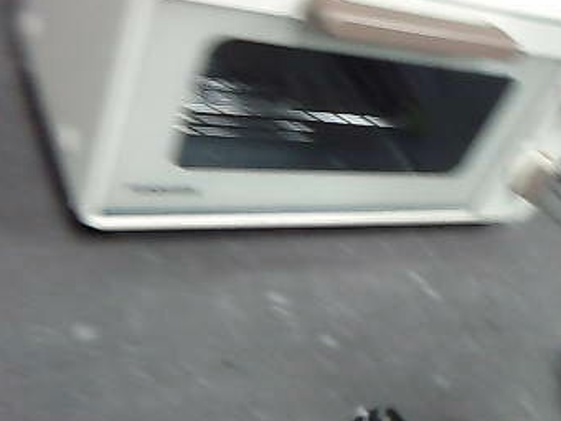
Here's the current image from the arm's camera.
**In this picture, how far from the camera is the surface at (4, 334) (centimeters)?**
41 centimeters

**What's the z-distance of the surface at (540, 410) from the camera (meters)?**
0.49 meters

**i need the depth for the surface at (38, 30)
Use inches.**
20 inches

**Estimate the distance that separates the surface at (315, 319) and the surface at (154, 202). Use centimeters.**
13 centimeters

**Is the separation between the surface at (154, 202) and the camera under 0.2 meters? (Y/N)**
N

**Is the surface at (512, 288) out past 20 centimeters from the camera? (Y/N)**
Y

